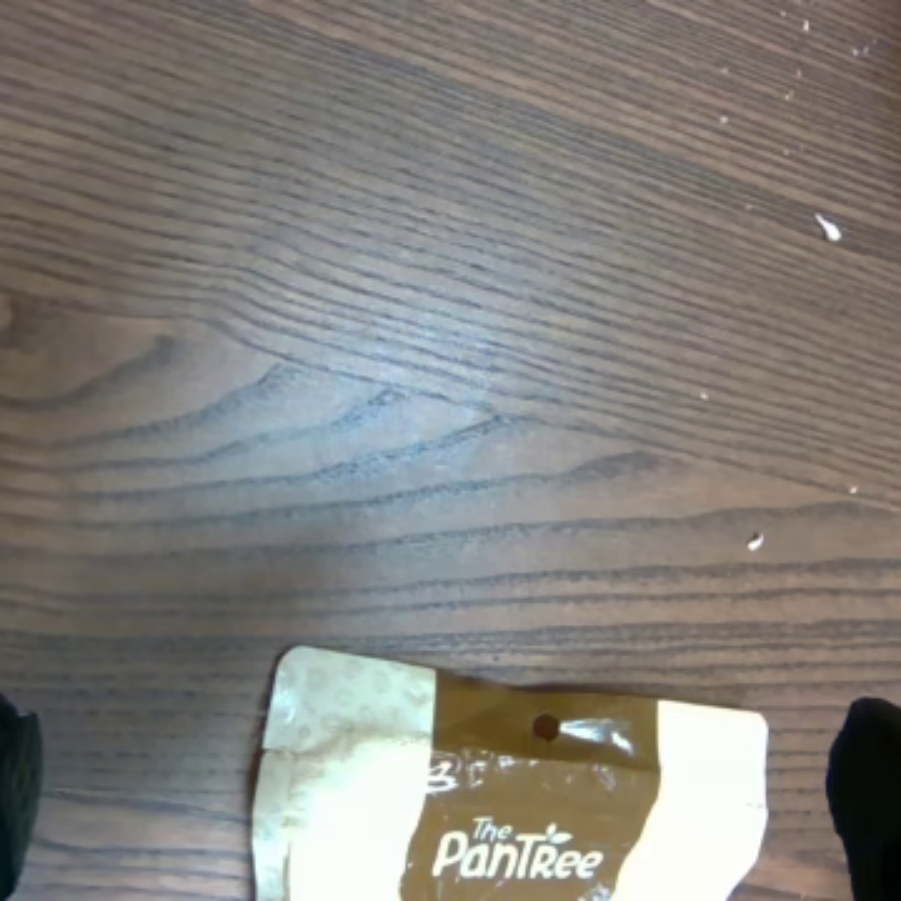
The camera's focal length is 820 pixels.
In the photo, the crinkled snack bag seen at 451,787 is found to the right of the gripper.
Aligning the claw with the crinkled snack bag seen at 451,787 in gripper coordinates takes 0.4 in right and 4.1 in down.
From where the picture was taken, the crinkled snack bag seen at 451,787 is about 8.5 in away.
